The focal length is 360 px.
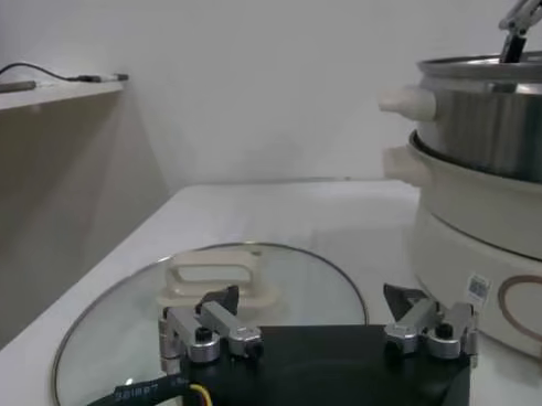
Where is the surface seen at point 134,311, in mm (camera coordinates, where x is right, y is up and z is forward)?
(-140, -112, 381)

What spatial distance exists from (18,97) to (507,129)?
566 millimetres

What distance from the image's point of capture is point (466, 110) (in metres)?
0.257

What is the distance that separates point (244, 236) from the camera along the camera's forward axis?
0.523m

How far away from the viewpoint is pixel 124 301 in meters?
0.399

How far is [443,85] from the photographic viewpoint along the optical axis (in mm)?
276

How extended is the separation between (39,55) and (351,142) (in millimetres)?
620

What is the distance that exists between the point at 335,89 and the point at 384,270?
370 millimetres

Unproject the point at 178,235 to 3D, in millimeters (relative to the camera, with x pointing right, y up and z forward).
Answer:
(-136, -48, 547)

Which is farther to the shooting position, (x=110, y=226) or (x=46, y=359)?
(x=110, y=226)

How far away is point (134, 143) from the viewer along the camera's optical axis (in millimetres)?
752

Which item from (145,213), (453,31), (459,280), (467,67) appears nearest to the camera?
(467,67)

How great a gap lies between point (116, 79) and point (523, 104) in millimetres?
664

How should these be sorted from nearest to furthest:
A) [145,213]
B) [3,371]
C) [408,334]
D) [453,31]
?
[408,334], [3,371], [453,31], [145,213]

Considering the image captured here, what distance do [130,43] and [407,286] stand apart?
24.89 inches

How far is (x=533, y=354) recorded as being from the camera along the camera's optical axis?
0.260 metres

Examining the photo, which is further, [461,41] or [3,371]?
[461,41]

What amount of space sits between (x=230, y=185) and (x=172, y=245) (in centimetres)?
23.9

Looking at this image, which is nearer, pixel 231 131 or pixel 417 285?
pixel 417 285

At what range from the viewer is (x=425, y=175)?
314 mm

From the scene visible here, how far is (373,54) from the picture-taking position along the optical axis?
61.6 cm

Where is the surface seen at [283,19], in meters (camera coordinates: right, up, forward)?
(0.022, 0.314, 0.620)

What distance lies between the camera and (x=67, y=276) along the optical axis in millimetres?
906
